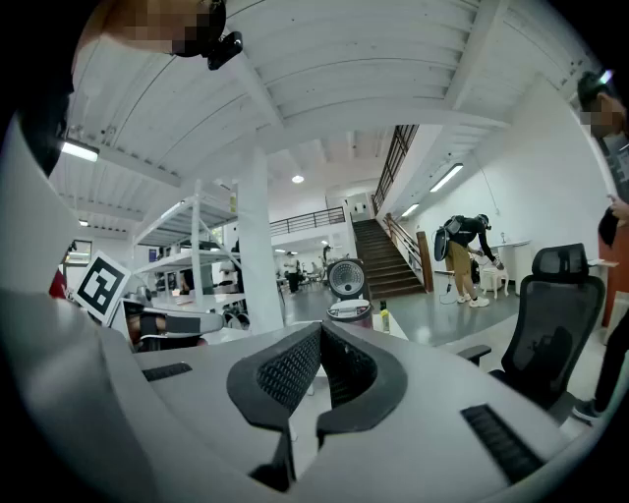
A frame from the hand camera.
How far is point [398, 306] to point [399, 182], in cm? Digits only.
291.8

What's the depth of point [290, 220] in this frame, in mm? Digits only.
6787

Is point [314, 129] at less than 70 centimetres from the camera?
nope

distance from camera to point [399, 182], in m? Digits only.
3.296

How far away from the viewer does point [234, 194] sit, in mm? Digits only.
1410

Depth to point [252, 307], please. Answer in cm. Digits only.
121.8

